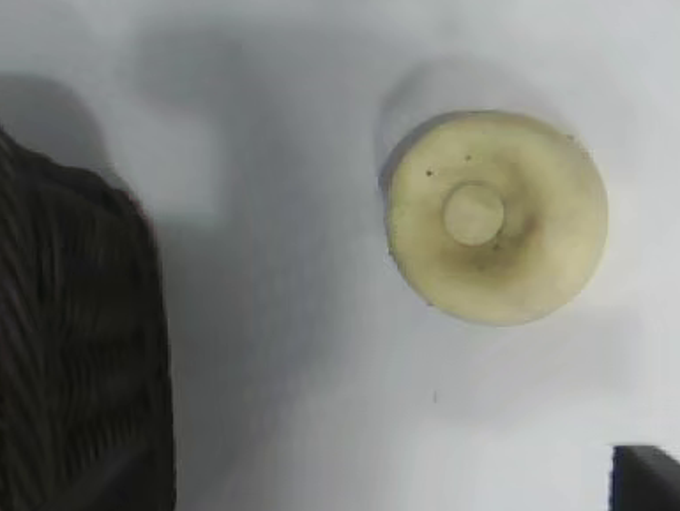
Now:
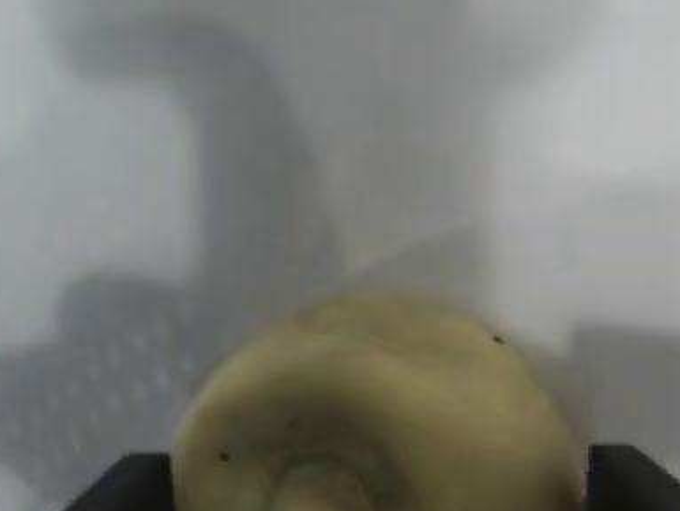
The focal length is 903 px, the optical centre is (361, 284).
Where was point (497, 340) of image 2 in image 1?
[566, 143]
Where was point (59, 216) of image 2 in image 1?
[302, 74]
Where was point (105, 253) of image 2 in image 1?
[329, 96]
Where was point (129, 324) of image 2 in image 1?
[340, 139]
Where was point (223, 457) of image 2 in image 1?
[428, 173]
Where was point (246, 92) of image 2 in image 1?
[431, 5]
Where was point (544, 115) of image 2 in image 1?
[603, 25]
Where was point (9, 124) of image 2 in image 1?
[276, 18]
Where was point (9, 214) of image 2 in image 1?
[268, 72]
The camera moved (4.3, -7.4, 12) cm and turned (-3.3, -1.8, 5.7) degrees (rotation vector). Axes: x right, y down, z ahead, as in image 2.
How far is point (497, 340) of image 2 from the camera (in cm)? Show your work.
Match in image 1: (566, 143)
Lens distortion: small
Corrected for the turn = (566, 143) rotated by (3.3, 1.8, -5.7) degrees = (581, 66)
Disparity in y = 66 - 340 = -274 px
Pixels from centre = 66 - 284 = -218 px
Depth = (focal length * move down - pixels from centre * move ahead) / disparity = (903 * (-7.4) - (-218) * 12) / (-274) = (-6682.2 - (-2616)) / (-274) = -4066.2 / (-274) = 14.8 cm
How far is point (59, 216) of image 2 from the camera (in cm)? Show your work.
Match in image 1: (302, 74)
Lens distortion: small
Corrected for the turn = (302, 74) rotated by (3.3, 1.8, -5.7) degrees = (306, 25)
Disparity in x = 306 - 59 = 247 px
Pixels from centre = 306 - 361 = -55 px
Depth = (focal length * move right - pixels from centre * move ahead) / disparity = (903 * 4.3 - (-55) * 12) / 247 = (3882.9 - (-660)) / 247 = 4542.9 / 247 = 18.4 cm
